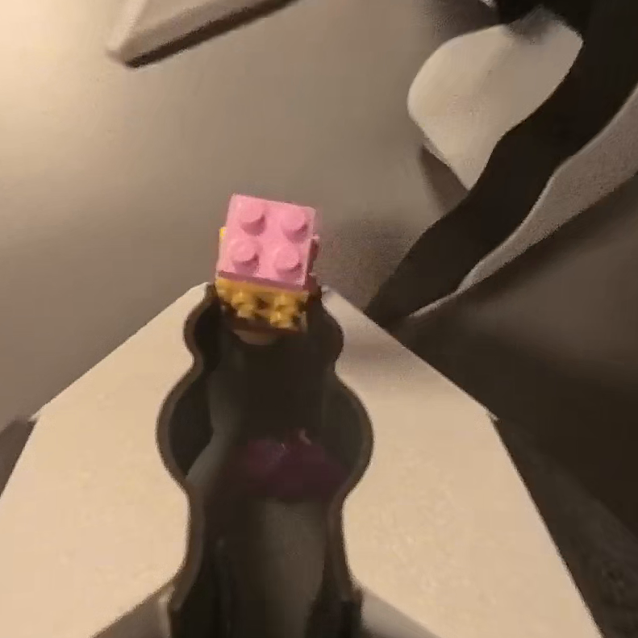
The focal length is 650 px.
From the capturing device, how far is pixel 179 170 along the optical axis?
0.17 m

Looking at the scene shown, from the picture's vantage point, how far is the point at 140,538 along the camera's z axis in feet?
0.24

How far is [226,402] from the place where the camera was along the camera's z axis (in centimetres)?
14.6

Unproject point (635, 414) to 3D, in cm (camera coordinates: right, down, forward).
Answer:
(7.6, 2.5, 16.4)

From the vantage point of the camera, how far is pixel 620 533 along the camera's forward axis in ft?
0.26

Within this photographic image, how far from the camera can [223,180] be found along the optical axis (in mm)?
166

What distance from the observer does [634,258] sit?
180 mm

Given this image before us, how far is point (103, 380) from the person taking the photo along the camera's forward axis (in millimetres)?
100

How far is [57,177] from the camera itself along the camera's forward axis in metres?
0.16

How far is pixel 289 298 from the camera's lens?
0.12 metres
